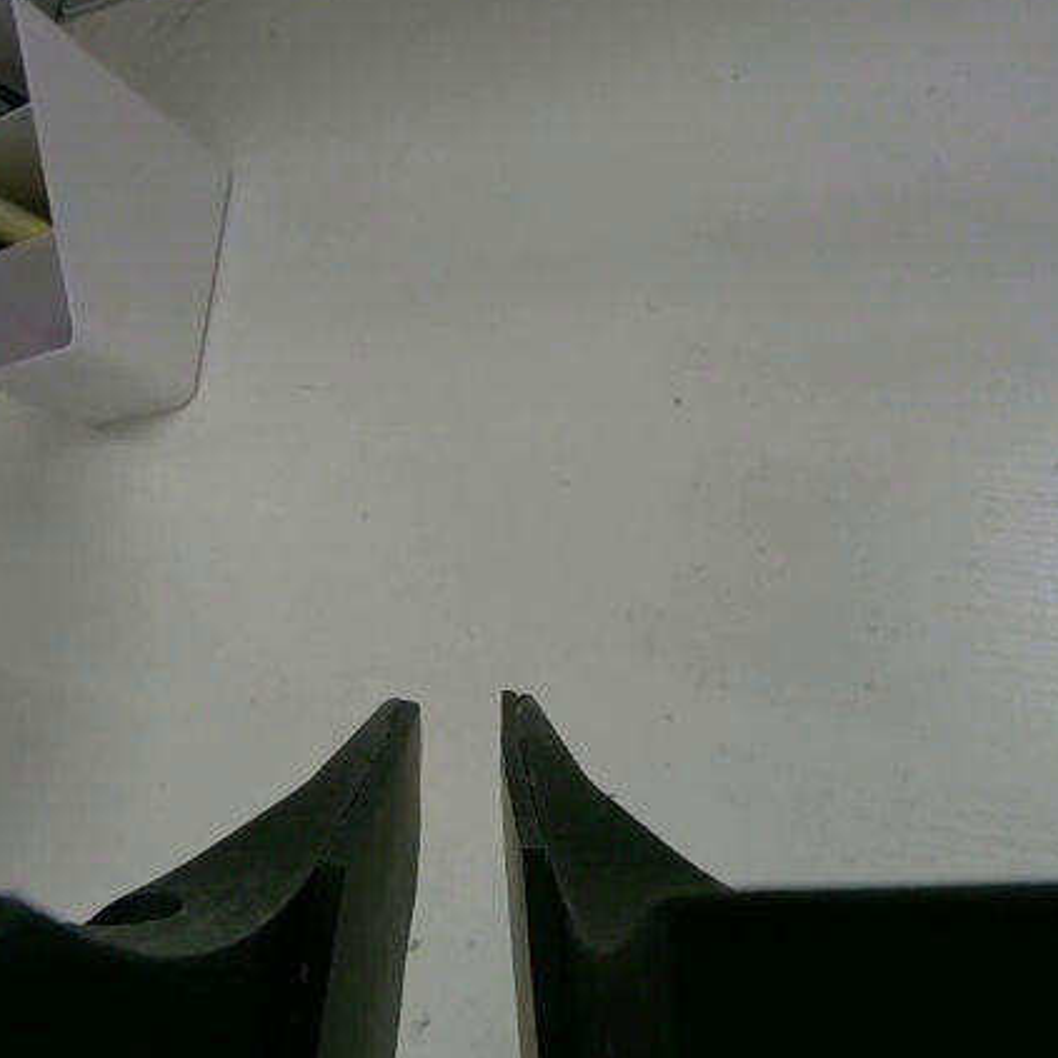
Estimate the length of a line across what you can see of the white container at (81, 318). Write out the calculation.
Actual span ≈ 17.6 cm
Opposite edges: (78, 47), (86, 422)
Apparent span = √((86 − 78)² + (422 − 47)²) = 375 px
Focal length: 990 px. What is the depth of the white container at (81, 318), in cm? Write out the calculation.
Depth = focal length × actual span / apparent span = 990 × 17.6 / 375 = 46.5 cm
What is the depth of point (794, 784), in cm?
30.0
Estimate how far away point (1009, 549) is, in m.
0.284
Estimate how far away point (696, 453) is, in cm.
34.5
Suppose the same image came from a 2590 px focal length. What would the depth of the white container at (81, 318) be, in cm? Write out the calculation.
Depth = focal length × actual span / apparent span = 2590 × 17.6 / 375 = 121.6 cm
